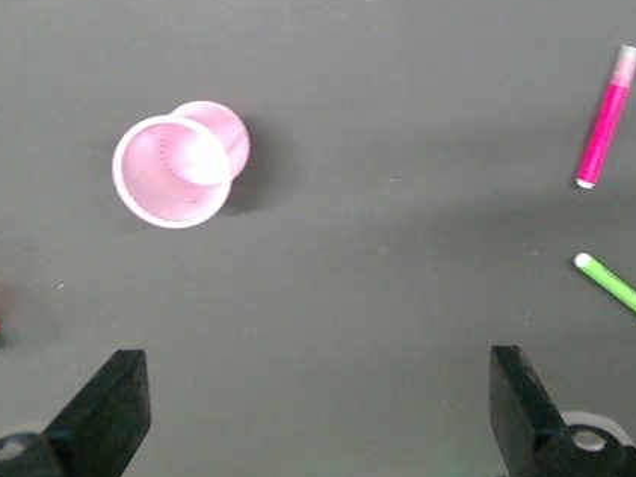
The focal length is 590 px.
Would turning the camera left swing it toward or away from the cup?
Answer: Toward
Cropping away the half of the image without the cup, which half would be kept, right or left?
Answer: Left
